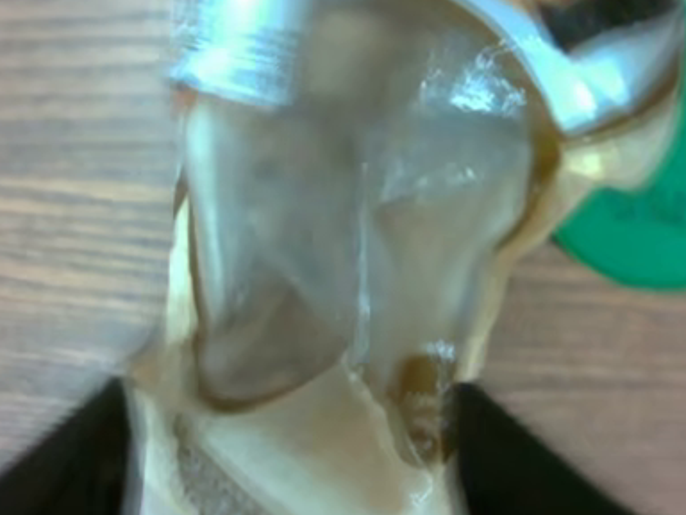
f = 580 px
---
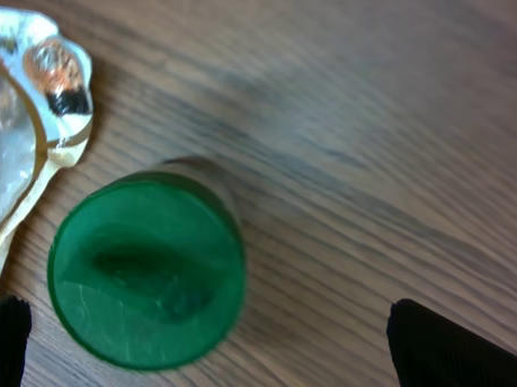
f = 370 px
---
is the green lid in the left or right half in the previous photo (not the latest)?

right

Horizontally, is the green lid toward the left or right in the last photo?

left

